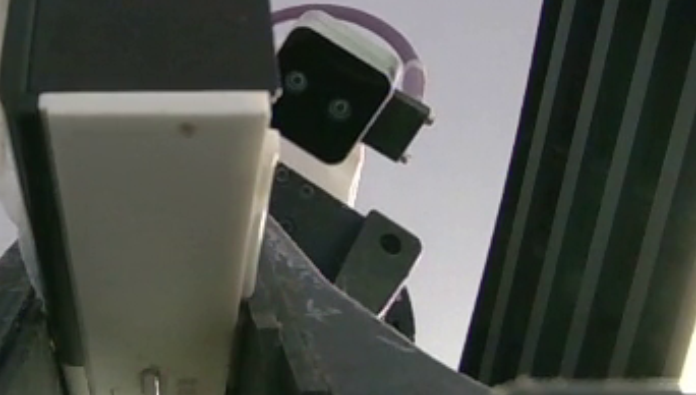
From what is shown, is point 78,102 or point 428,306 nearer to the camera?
point 78,102

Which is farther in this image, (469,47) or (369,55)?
(469,47)

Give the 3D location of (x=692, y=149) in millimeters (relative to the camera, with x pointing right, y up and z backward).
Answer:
(789, 120, -2229)

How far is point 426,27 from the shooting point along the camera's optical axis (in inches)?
36.98

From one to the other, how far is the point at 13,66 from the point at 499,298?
2.86 m

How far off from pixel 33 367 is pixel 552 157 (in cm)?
268.8

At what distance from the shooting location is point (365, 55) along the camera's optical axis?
1.009 feet

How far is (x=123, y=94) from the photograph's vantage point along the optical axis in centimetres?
7.1

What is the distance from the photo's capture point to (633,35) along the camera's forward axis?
247.3cm

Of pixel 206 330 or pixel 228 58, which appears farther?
pixel 206 330

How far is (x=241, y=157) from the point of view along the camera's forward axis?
0.08 metres

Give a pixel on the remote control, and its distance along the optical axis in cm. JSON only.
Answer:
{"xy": [153, 208], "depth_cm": 8.2}

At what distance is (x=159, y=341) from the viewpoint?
105mm

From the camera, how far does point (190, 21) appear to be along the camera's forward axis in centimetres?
7.5

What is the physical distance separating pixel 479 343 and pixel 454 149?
2035 mm

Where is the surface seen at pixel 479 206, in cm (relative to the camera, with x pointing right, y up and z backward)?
(14.4, -0.8, -105.4)

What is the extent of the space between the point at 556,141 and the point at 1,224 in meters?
2.10

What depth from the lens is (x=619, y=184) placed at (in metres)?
2.42
